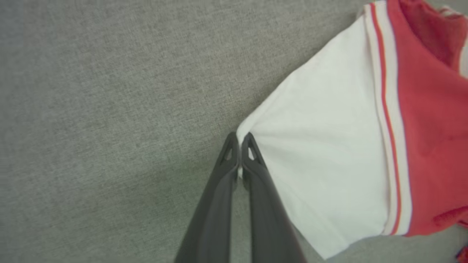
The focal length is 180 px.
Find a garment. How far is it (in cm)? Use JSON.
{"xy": [358, 126], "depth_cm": 12.3}
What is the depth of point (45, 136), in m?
0.108
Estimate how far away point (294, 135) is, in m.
0.117
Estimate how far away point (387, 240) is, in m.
0.142
